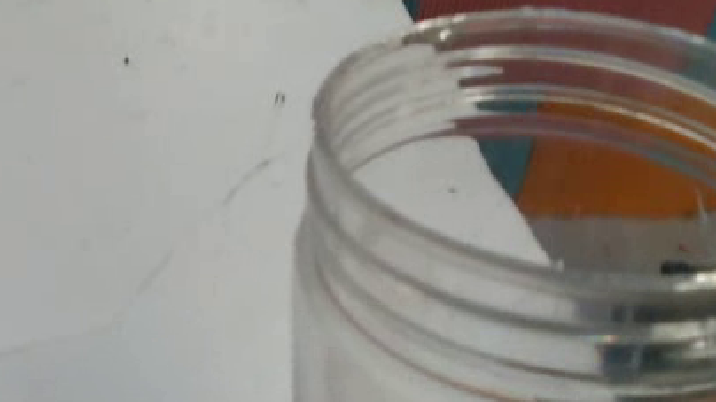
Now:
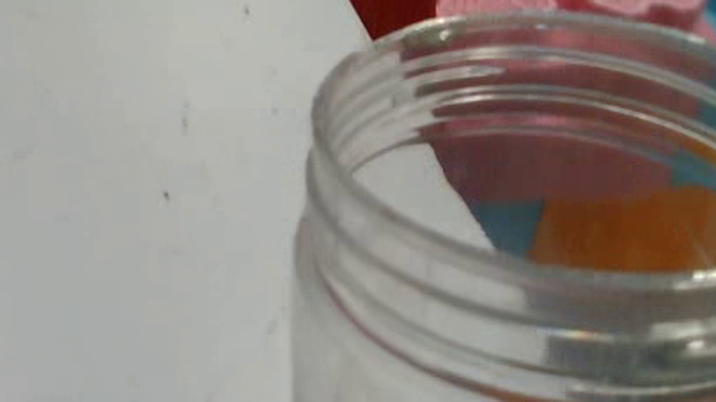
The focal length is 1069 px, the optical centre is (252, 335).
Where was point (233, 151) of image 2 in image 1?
[199, 19]
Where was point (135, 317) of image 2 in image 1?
[87, 183]
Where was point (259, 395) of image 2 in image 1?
[215, 263]
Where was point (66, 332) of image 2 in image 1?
[12, 195]
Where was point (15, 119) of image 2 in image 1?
out of view
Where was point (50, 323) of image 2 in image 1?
out of view
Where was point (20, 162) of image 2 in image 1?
out of view
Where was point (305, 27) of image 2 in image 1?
out of view
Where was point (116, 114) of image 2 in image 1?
out of view
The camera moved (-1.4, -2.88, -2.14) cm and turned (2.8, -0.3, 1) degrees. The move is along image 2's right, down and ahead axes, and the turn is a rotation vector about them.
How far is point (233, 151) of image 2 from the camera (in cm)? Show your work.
In image 1: (199, 19)
Lens distortion: small
Corrected for the turn = (199, 19) rotated by (-2.8, 0.3, -1) degrees = (200, 76)
Disparity in y = 76 - 151 = -75 px
Pixels from centre = 76 - 335 = -259 px
Depth = (focal length * move down - pixels from centre * move ahead) / disparity = (1069 * (-2.88) - (-259) * (-2.14)) / (-75) = (-3078.72 - 554.26) / (-75) = -3632.98 / (-75) = 48.4 cm
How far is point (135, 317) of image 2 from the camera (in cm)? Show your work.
In image 1: (87, 183)
Lens distortion: small
Corrected for the turn = (87, 183) rotated by (-2.8, 0.3, -1) degrees = (91, 239)
Disparity in y = 239 - 317 = -78 px
Pixels from centre = 239 - 335 = -96 px
Depth = (focal length * move down - pixels from centre * move ahead) / disparity = (1069 * (-2.88) - (-96) * (-2.14)) / (-78) = (-3078.72 - 205.44) / (-78) = -3284.16 / (-78) = 42.1 cm
